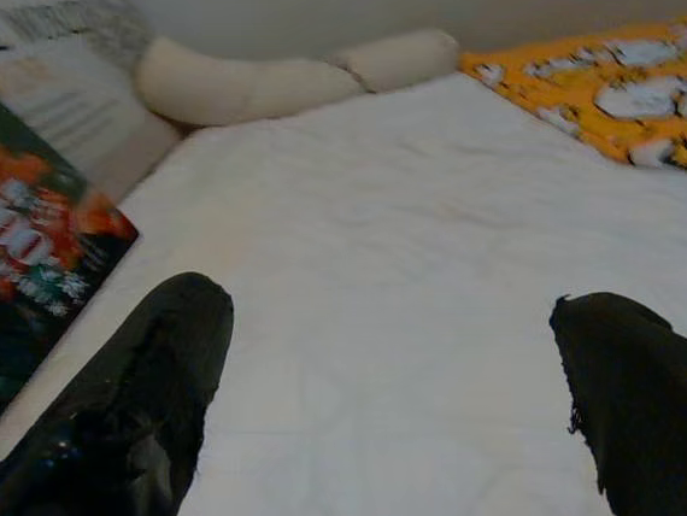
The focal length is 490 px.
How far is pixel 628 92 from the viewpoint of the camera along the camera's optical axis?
77.8 cm

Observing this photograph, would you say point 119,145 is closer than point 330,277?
No

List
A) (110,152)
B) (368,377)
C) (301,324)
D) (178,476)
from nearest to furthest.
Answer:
(178,476) < (368,377) < (301,324) < (110,152)

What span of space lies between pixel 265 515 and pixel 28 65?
0.81 meters

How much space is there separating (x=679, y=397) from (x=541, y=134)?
740mm

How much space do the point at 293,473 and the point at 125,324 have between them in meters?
0.27

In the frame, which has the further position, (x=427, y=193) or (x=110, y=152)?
(x=110, y=152)

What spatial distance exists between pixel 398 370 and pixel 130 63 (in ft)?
3.45

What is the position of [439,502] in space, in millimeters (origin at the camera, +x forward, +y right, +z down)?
(284, 56, 144)

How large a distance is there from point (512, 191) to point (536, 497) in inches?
15.80

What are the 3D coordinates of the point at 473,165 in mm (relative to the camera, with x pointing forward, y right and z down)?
(684, 183, -129)

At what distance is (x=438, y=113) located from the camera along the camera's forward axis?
2.999 feet

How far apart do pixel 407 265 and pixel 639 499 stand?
0.43 metres

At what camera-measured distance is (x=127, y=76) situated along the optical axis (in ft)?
3.59

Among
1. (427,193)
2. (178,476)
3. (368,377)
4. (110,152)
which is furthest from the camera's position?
(110,152)

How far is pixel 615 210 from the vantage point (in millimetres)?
510

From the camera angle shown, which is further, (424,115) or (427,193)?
(424,115)

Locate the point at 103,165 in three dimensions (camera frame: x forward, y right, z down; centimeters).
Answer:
(85.3, -41.5, -15.9)

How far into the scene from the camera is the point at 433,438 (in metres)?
0.32

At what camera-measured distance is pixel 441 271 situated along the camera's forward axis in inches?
18.92

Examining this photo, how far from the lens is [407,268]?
0.50 meters

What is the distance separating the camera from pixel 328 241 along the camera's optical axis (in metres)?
0.58

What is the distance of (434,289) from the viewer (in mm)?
458
